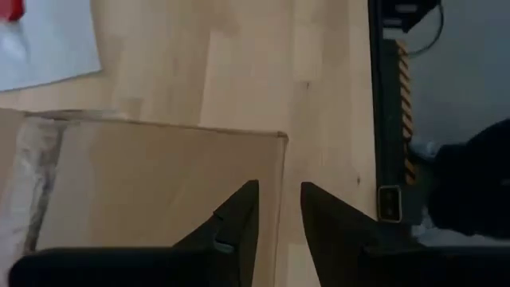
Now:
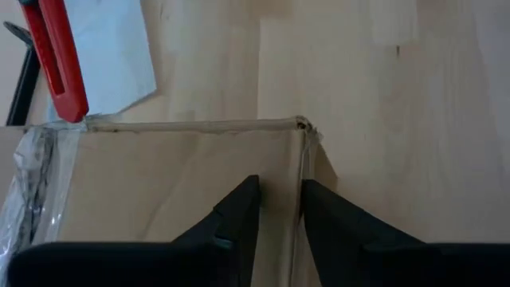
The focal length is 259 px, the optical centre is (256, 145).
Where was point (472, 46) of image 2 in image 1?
[347, 93]
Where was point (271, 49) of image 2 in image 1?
[217, 59]
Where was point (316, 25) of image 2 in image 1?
[255, 51]
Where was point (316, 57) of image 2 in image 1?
[252, 76]
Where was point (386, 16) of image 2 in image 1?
[303, 59]
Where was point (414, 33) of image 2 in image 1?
[318, 76]
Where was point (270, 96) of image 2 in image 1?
[213, 99]
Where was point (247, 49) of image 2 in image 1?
[196, 54]
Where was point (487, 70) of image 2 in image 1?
[352, 110]
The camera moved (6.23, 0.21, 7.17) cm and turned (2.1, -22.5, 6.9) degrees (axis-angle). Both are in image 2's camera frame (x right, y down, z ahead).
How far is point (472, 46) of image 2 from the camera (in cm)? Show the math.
In image 1: (347, 93)
Lens distortion: small
With the camera's turn undone = (347, 93) rotated by (-2.1, 22.5, -6.9) degrees = (477, 71)
Parallax in y = 71 - 46 = 25 px
Pixels from centre = 71 - 145 = -74 px
Depth = (focal length * move down - pixels from centre * move ahead) / parallax = (259 * 0.21 - (-74) * 7.17) / 25 = (54.39 - (-530.58)) / 25 = 584.97 / 25 = 23.4 cm
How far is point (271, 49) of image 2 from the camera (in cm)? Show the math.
In image 1: (217, 59)
Lens distortion: small
With the camera's turn undone = (217, 59) rotated by (-2.1, 22.5, -6.9) degrees = (310, 68)
Parallax in x = 310 - 271 = 39 px
Pixels from centre = 310 - 256 = 54 px
Depth = (focal length * move right - pixels from centre * move ahead) / parallax = (259 * 6.23 - 54 * 7.17) / 39 = (1613.57 - 387.18) / 39 = 1226.39 / 39 = 31.4 cm
